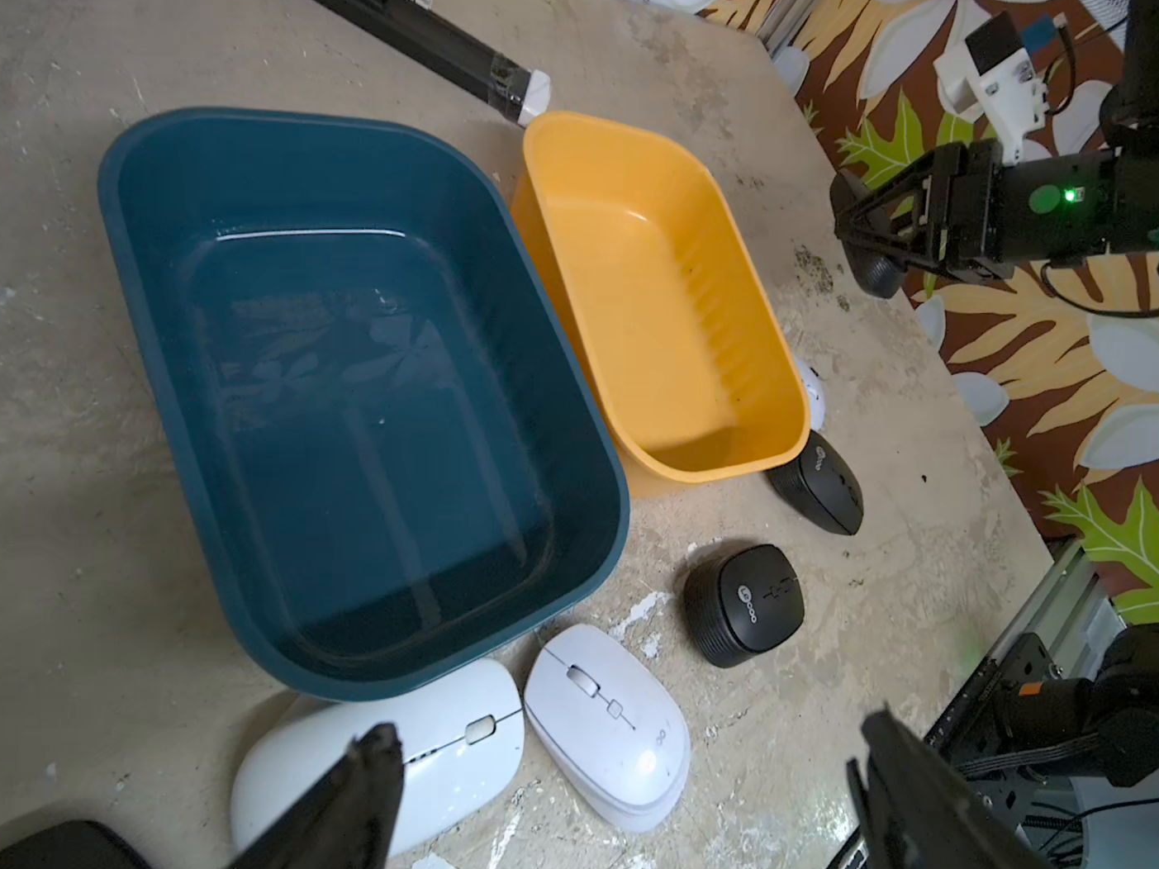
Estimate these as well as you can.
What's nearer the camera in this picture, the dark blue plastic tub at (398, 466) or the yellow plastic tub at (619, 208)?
the dark blue plastic tub
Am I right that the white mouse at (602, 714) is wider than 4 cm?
Yes
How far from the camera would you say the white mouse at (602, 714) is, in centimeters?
Its depth is about 26.5 cm.
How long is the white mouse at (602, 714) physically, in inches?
I'd say 3.7 in.
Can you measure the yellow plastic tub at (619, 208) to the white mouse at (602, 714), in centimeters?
33.6 cm or so.
